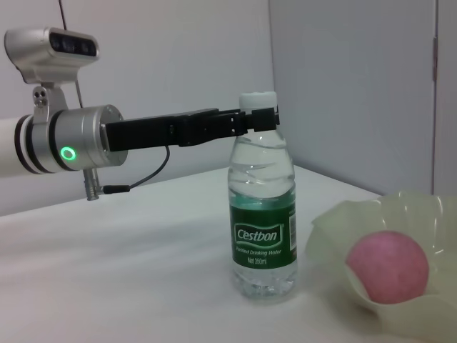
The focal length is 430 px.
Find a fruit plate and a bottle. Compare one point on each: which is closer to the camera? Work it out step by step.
Fruit plate: pixel (423, 217), depth: about 43.9 cm
Bottle: pixel (260, 171), depth: about 34.9 cm
Depths: 34.9 < 43.9
Closer to the camera: bottle
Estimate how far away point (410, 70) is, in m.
0.523
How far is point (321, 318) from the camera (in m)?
0.346
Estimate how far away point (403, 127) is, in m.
0.552
